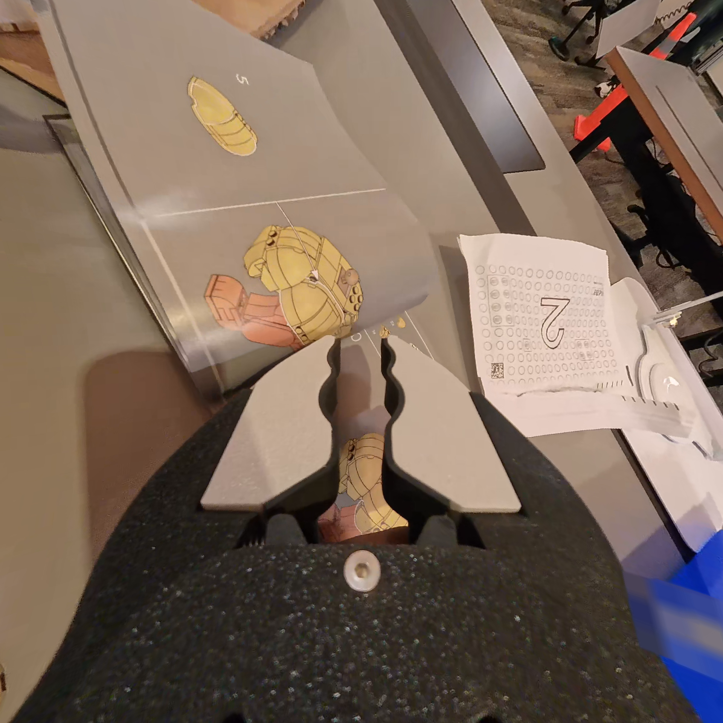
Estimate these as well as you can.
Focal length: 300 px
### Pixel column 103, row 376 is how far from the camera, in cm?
Around 12.6 centimeters

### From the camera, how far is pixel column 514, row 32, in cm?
Around 250.3 centimeters

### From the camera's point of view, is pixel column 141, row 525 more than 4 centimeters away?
Yes

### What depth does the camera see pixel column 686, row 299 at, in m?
Around 2.357 meters

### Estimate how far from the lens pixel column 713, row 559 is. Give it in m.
Around 0.223 meters

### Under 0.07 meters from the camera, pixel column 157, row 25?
No

